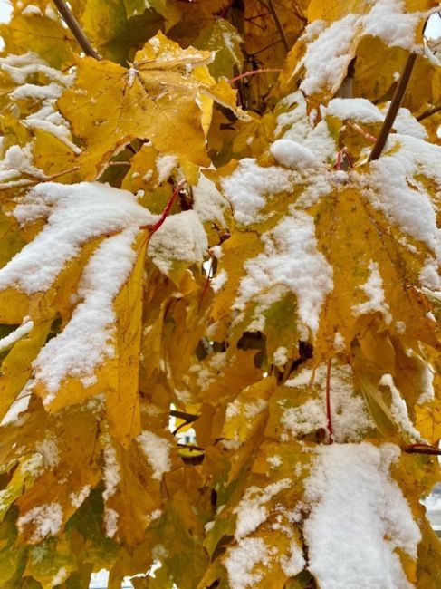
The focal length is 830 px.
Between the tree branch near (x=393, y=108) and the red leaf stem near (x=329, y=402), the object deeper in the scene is the red leaf stem.
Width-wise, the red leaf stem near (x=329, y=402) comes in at 3 millimetres.
